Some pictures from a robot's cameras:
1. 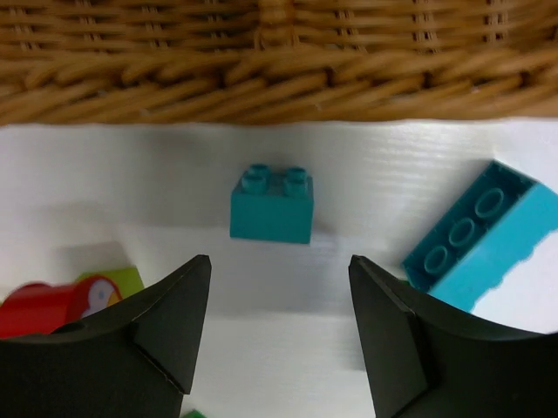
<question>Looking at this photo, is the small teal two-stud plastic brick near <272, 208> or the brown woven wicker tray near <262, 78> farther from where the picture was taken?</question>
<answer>the small teal two-stud plastic brick</answer>
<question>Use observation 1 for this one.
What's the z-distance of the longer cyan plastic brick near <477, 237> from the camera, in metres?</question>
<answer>0.133 m</answer>
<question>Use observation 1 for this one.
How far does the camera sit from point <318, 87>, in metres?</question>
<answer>0.084 m</answer>
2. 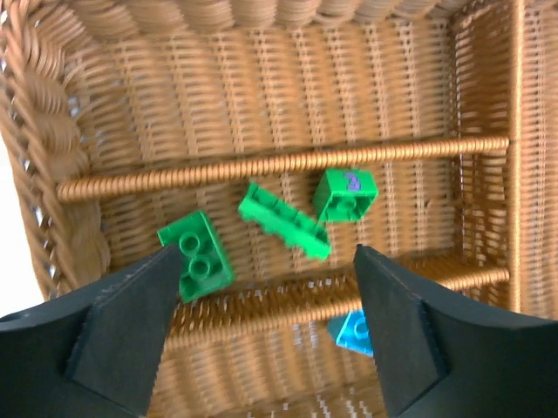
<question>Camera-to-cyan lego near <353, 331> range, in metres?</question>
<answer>0.235 m</answer>
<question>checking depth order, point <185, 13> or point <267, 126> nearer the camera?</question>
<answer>point <185, 13></answer>
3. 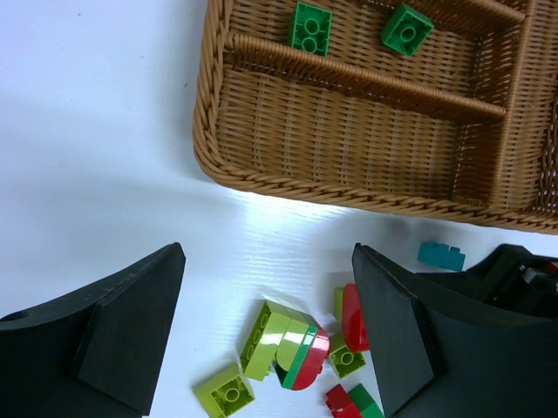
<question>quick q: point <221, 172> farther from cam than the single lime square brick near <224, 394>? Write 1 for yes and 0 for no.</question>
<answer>0</answer>
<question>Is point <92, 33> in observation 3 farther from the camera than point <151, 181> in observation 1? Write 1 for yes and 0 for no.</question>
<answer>1</answer>
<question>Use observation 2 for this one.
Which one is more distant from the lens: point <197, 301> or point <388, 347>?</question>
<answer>point <197, 301></answer>
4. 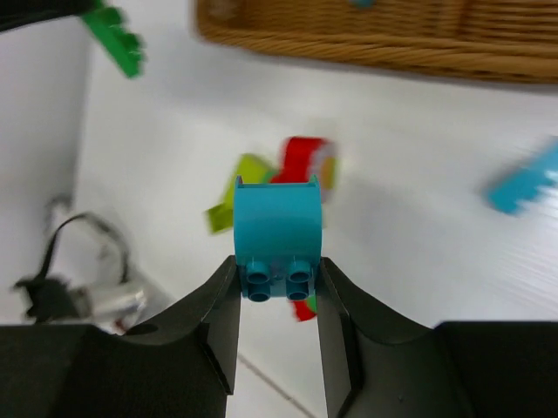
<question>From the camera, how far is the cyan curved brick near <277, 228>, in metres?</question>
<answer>0.129 m</answer>
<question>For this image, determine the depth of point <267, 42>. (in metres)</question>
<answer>0.303 m</answer>
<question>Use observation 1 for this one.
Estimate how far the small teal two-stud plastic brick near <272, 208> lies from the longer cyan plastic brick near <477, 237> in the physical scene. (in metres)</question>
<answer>0.081 m</answer>
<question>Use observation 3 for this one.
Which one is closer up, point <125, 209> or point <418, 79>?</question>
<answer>point <125, 209></answer>
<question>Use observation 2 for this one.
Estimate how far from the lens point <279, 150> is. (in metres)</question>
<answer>0.231 m</answer>
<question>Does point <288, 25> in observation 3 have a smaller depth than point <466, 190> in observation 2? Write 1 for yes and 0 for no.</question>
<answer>0</answer>
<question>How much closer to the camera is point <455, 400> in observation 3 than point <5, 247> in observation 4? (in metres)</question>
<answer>0.646 m</answer>
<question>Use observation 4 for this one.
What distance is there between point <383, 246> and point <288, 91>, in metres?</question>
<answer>0.190 m</answer>
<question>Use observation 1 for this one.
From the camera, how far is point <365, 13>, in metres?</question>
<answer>0.123 m</answer>
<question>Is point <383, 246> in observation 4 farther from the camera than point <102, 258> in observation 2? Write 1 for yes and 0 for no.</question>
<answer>1</answer>
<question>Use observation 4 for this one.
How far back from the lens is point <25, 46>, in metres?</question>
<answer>0.608 m</answer>
